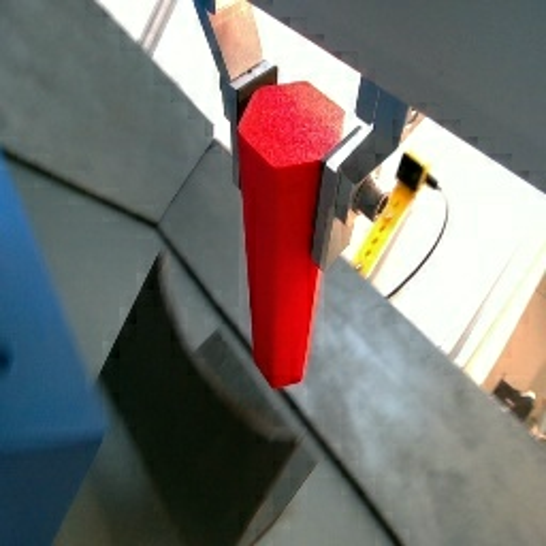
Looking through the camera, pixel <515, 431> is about 15.5 inches away.
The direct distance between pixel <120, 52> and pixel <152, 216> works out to 7.1 inches.
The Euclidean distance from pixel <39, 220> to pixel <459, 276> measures 22.5 inches.
